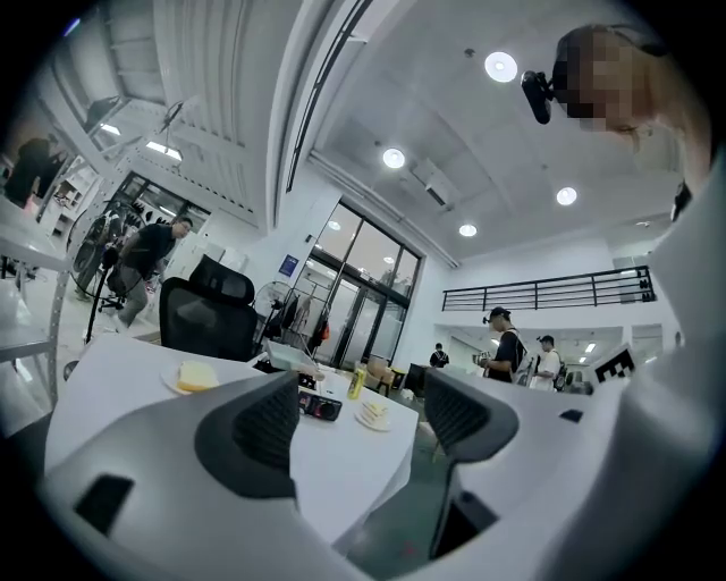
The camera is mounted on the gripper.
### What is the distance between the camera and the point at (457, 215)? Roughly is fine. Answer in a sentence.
I'd say 4.9 m.

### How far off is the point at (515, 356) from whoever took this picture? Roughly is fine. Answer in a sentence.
That's 1.1 m.

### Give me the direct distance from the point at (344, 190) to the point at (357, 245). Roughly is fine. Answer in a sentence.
I'd say 1.7 m.

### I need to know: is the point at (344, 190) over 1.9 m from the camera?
Yes

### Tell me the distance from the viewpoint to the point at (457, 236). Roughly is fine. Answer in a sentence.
The camera is 5.6 m from the point at (457, 236).

